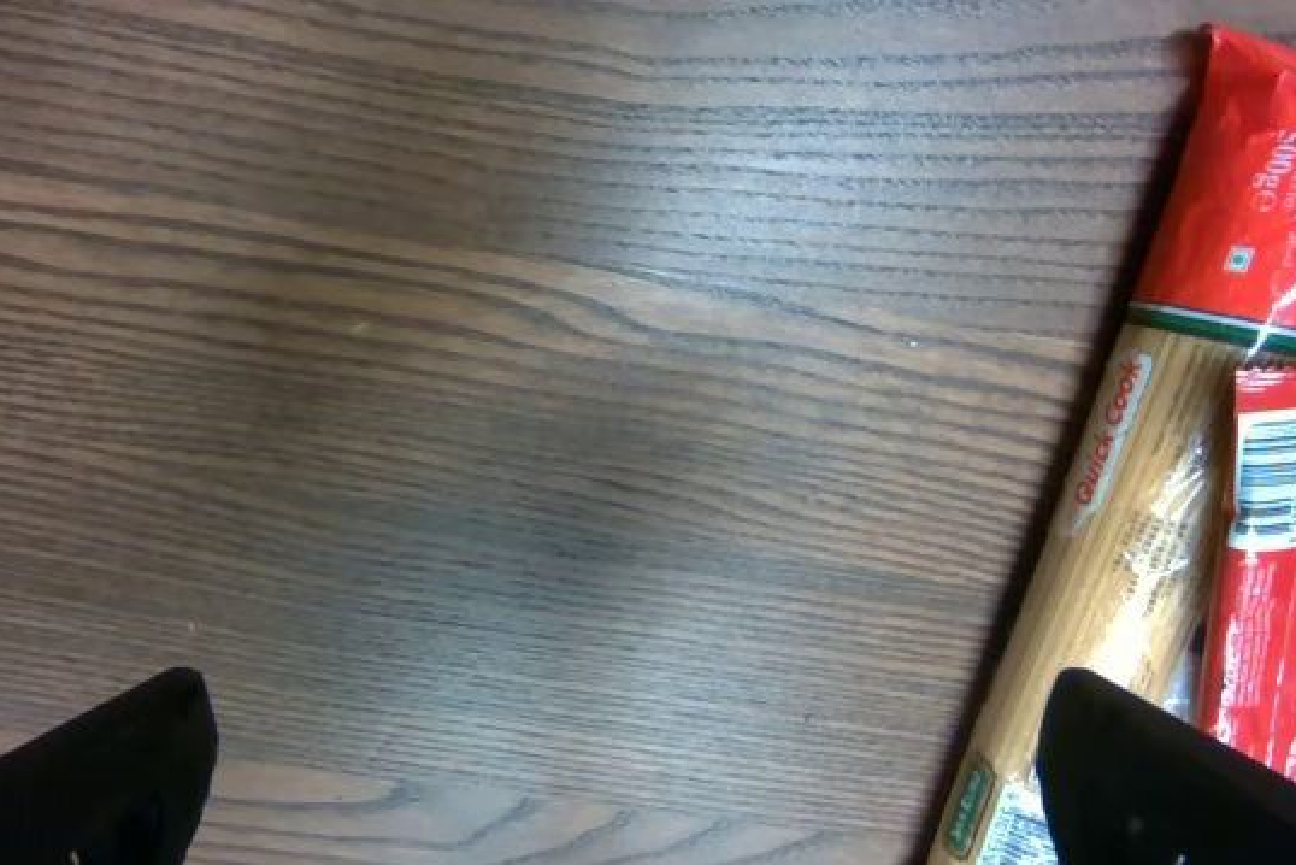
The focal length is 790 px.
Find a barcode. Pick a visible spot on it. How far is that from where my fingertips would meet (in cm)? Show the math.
Where the fingertips would meet: pixel (607, 713), depth ≈ 9.5 cm
Barcode: pixel (1273, 485), depth ≈ 17.4 cm
Forward = object depth - fingertip depth = 17.4 - 9.5 = 7.9 cm
Right of the fingertips ≈ 14.9 cm
Down from the fingertips ≈ -2.3 cm
Distance = √(forward² + right² + down²) = √(7.9² + 14.9² + (-2.3)²) = 17.0 cm
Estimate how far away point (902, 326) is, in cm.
20.6
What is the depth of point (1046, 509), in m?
0.221
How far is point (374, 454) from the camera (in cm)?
21.2
